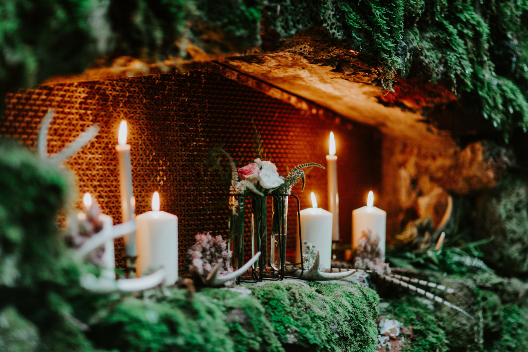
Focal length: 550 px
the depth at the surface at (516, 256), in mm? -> 1208
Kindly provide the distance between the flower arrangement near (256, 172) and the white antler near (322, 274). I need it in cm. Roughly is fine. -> 21
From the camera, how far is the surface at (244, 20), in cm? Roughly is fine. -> 72
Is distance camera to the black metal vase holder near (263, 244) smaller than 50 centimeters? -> No.
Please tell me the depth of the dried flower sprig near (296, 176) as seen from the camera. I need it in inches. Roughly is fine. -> 37
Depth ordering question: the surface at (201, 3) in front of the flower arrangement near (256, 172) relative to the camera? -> Yes.
